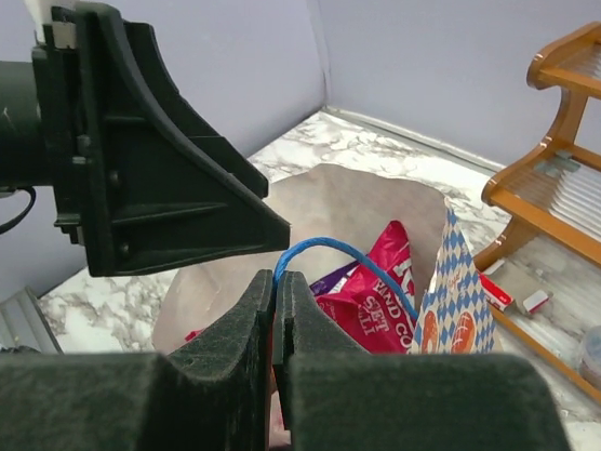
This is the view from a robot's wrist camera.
1. Tell me: point column 577, row 234 or point column 51, row 242, which is nearer the camera?
Point column 577, row 234.
2. How far does the camera sit from point column 234, row 193 in millimetres?
About 182 mm.
3. depth of point column 518, row 224
(Unit: millimetres)
About 573 mm.
4. If you stretched a string from point column 234, row 193 straight to point column 149, row 176, how long would it be in millimetres?
About 35 mm.
5. I need to know: is point column 250, row 48 over 600 mm from the camera? Reply YES or NO.
YES.
6. Is point column 194, row 135 or is point column 149, row 176 the farther one from the camera?
Point column 194, row 135.
